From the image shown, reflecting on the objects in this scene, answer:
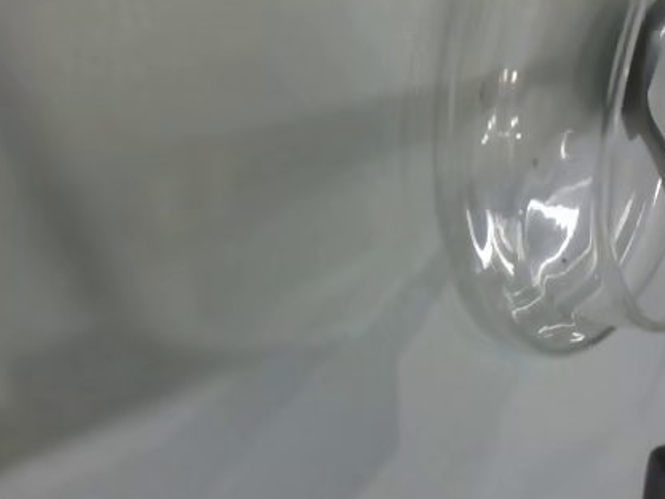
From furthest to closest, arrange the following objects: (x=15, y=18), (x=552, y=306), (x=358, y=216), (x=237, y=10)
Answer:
1. (x=552, y=306)
2. (x=358, y=216)
3. (x=237, y=10)
4. (x=15, y=18)

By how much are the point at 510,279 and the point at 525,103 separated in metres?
0.033

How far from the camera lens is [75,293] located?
11.3 centimetres

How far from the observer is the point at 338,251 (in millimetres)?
146

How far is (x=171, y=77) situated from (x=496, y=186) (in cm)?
7.6

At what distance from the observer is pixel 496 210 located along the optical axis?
0.177 meters

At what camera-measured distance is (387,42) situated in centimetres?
14.6

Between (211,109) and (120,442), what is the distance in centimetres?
4.3

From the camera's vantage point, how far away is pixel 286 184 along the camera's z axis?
0.135 meters

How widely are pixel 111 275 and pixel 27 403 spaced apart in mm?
17

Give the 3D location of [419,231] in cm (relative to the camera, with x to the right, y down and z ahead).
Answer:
(1.4, -0.3, 16.0)

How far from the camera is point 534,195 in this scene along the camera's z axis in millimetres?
186

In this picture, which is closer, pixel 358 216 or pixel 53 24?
pixel 53 24

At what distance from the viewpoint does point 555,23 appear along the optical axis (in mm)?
181

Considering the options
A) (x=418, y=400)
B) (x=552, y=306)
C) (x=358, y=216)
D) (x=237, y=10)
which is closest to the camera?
(x=237, y=10)

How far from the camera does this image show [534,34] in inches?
6.95

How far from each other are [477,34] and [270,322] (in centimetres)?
6.2

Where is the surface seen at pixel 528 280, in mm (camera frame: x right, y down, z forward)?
(38, 6, 190)

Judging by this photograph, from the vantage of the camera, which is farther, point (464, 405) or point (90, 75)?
point (464, 405)

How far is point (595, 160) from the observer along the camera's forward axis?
0.202 m

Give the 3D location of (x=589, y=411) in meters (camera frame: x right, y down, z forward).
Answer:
(0.059, 0.038, 0.223)
